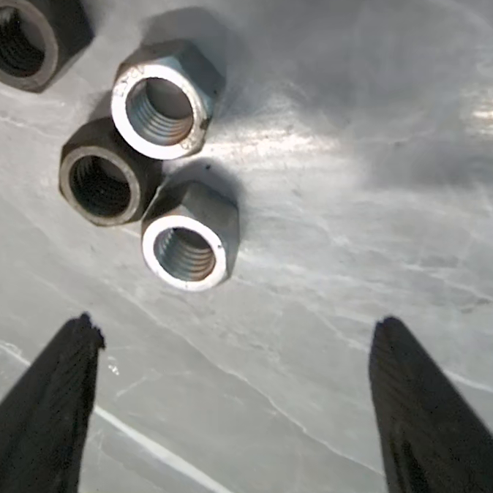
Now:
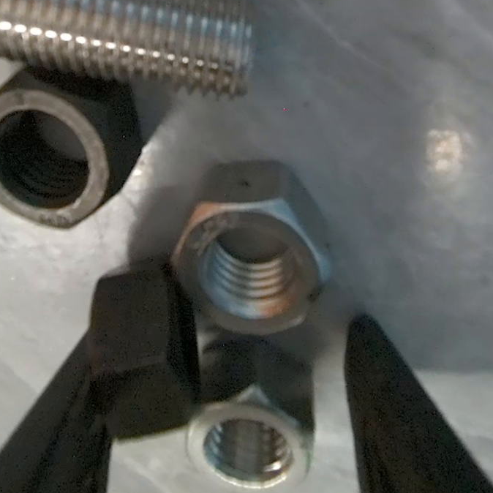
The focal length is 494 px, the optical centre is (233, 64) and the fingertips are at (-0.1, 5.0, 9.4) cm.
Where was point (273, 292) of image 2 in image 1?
[184, 133]
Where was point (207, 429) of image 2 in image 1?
[155, 236]
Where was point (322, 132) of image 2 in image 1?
[210, 12]
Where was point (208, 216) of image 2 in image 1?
[124, 70]
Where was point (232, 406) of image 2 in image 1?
[169, 217]
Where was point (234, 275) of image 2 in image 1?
[162, 127]
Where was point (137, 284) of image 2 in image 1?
[90, 130]
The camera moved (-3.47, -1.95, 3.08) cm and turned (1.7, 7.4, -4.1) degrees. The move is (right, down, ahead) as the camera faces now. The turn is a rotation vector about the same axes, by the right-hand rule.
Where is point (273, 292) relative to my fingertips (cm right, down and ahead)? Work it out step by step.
Same point in image 1: (184, 133)
Lens distortion: small
With the camera's turn undone = (184, 133) rotated by (-1.7, -7.4, 4.1) degrees = (113, 144)
Disparity in x = 113 - 273 = -160 px
Pixels from centre = 113 - 233 = -120 px
Depth = (focal length · move right - pixels from centre · move ahead) / disparity = (494 · (-3.47) - (-120) · 3.08) / (-160) = (-1714.18 - (-369.6)) / (-160) = -1344.58 / (-160) = 8.4 cm
Right of the camera ≈ 0.7 cm
Down from the camera ≈ 3.6 cm
From the fingertips = (right, down, depth) - fingertips = (0.7, 3.6, 8.4) - (-0.1, 5.0, 9.4) = (0.8, -1.4, -1.0) cm
Between the fingers? maybe
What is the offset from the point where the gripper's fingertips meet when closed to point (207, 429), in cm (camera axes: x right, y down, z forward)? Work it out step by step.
Same point in image 1: (155, 236)
Lens distortion: small
With the camera's turn undone = (155, 236) rotated by (-1.7, -7.4, 4.1) degrees = (73, 250)
Disparity in y = 250 - 429 = -179 px
Pixels from centre = 250 - 64 = 186 px
Depth = (focal length · move down - pixels from centre · move ahead) / disparity = (494 · (-1.95) - 186 · 3.08) / (-179) = (-963.3 - 572.88) / (-179) = -1536.18 / (-179) = 8.6 cm
Right of the camera ≈ -0.4 cm
Down from the camera ≈ 6.0 cm
From the fingertips = (right, down, depth) - fingertips = (-0.4, 6.0, 8.6) - (-0.1, 5.0, 9.4) = (-0.3, 1.0, -0.8) cm
Between the fingers? yes
